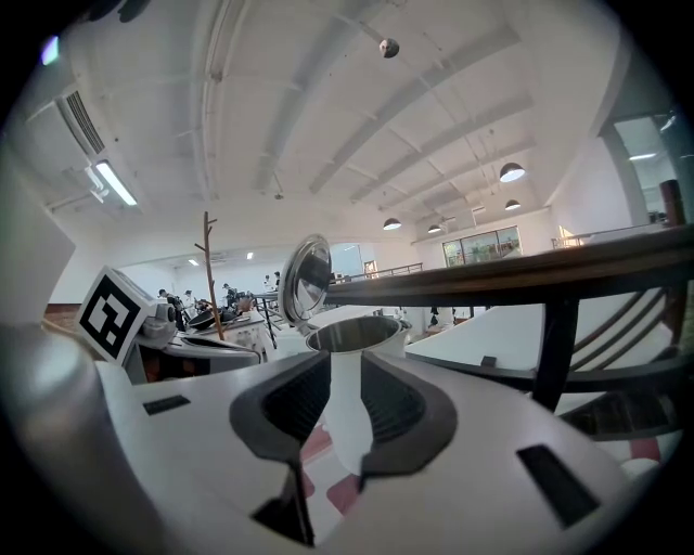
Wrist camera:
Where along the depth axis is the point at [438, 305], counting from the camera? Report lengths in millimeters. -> 309
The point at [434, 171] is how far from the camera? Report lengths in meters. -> 3.950
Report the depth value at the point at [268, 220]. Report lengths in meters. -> 3.898
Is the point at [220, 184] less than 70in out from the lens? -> no
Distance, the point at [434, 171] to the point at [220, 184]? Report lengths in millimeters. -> 5572
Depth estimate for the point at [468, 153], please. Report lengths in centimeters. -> 295.0
